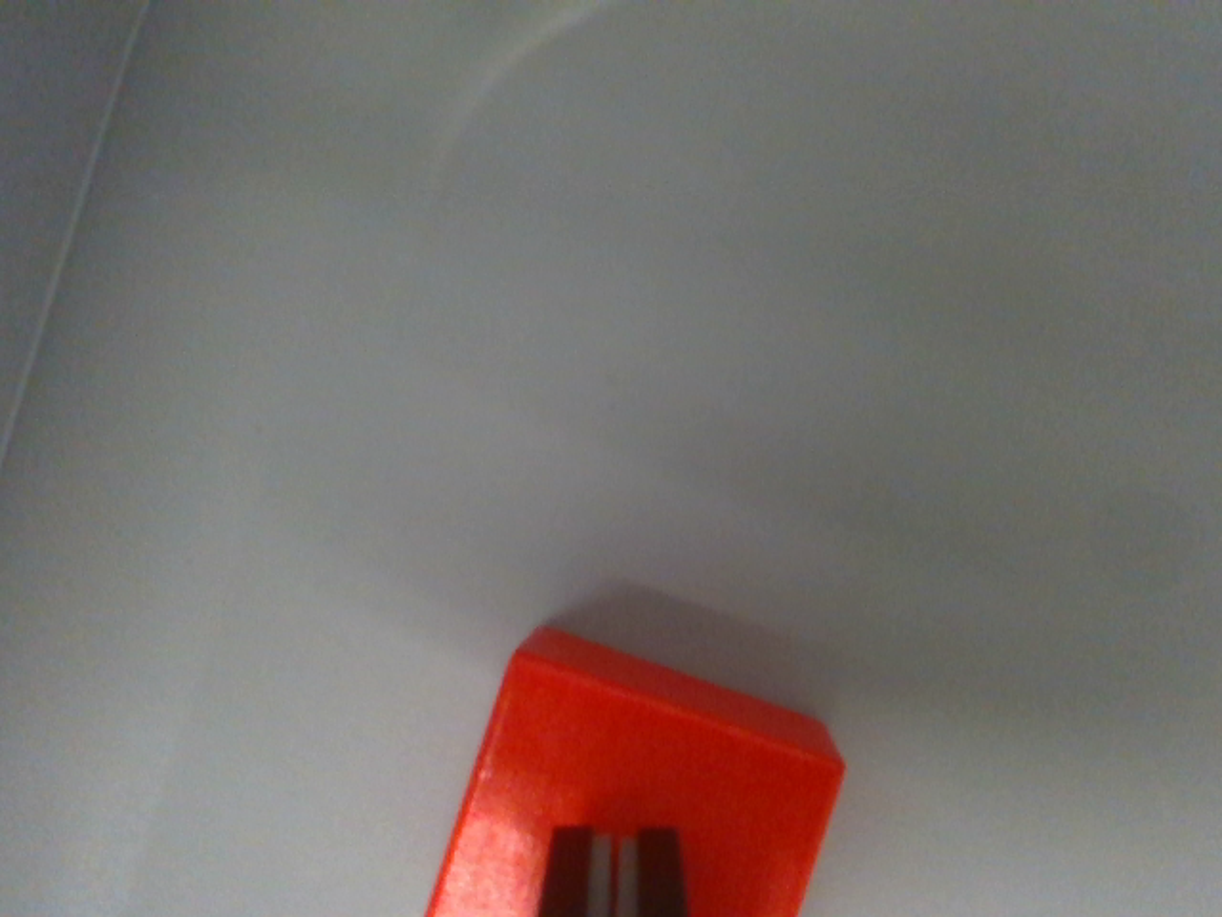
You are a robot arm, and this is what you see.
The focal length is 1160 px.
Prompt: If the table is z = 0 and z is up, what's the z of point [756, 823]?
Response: Measured up from the table, point [756, 823] is at 2.1 centimeters.

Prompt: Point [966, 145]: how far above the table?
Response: Relative to the table, the height of point [966, 145] is 0.0 centimeters.

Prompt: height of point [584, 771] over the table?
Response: Measured up from the table, point [584, 771] is at 2.1 centimeters.

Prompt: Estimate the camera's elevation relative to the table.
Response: The camera is 16.6 centimeters above the table.

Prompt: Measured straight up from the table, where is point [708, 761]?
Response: Point [708, 761] is 2.1 centimeters above the table.

